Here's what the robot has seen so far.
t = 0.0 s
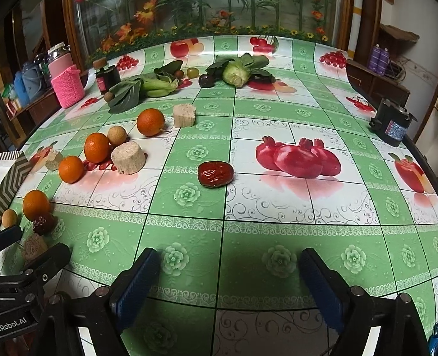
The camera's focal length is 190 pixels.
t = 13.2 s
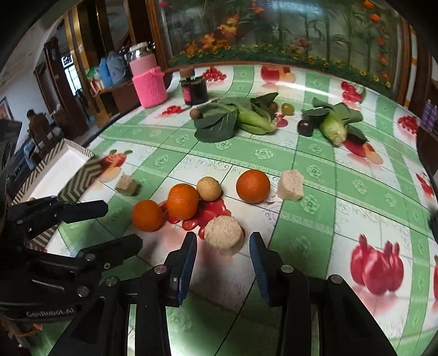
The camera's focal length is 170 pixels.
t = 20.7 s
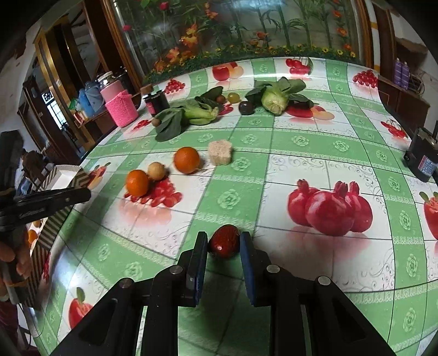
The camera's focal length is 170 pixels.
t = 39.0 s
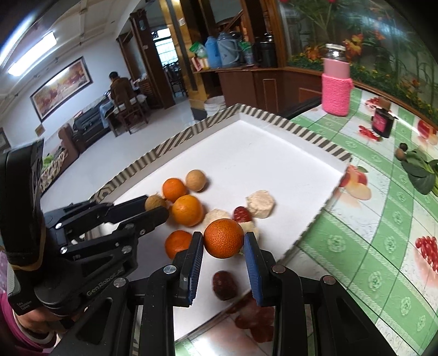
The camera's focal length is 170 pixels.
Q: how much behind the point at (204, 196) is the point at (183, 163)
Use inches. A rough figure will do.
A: 2 in.
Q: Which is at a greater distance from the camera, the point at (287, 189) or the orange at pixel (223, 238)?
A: The point at (287, 189).
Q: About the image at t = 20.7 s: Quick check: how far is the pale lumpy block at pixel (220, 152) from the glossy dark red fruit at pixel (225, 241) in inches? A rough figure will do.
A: 4 in.
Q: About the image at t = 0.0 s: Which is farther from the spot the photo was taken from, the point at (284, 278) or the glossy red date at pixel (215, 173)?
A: The glossy red date at pixel (215, 173).
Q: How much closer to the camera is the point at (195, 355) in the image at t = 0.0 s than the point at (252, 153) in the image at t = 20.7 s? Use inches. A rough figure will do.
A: 5 in.
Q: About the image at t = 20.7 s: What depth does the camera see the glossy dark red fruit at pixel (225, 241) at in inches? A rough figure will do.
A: 4 in.
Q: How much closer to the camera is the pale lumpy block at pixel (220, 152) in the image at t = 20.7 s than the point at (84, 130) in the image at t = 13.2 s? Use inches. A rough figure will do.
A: 90 in.
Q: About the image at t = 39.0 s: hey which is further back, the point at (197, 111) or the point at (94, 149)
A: The point at (94, 149).
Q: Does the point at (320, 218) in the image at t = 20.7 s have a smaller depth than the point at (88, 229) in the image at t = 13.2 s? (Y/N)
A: Y.
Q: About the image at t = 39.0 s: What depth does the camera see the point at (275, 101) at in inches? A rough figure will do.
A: 48 in.
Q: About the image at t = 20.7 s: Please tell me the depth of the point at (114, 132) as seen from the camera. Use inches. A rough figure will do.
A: 17 in.
